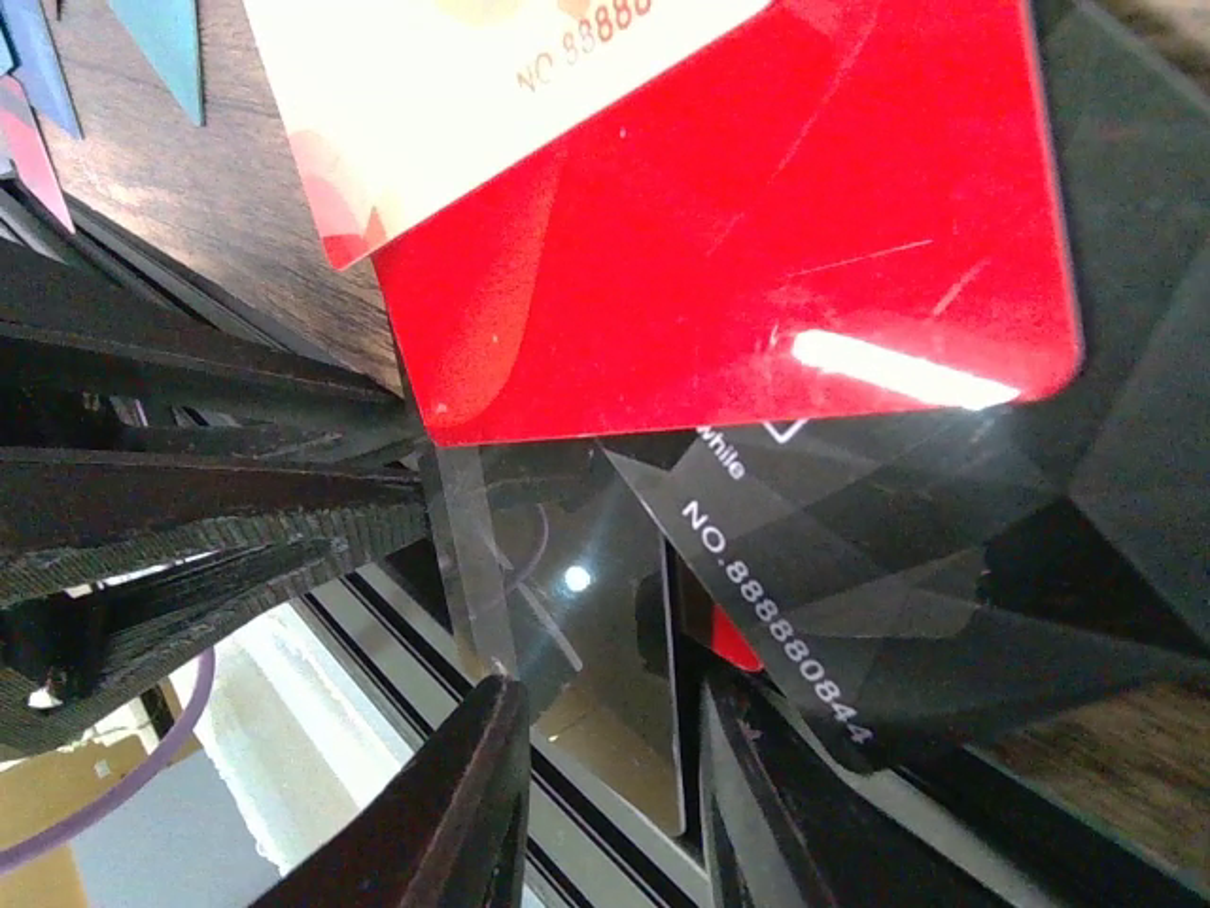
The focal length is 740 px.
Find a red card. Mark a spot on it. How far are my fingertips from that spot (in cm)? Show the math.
Where the fingertips would meet: pixel (613, 720), depth ≈ 9.5 cm
Red card: pixel (804, 227), depth ≈ 5.5 cm
Ahead = object depth − fingertip depth = 5.5 − 9.5 = -4.0 cm
Right of the fingertips ≈ 1.4 cm
Down from the fingertips ≈ -5.1 cm
Distance = √(ahead² + right² + down²) = √((-4.0)² + 1.4² + (-5.1)²) = 6.6 cm
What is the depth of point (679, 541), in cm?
7.5
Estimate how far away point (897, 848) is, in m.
0.056
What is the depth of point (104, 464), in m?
0.097
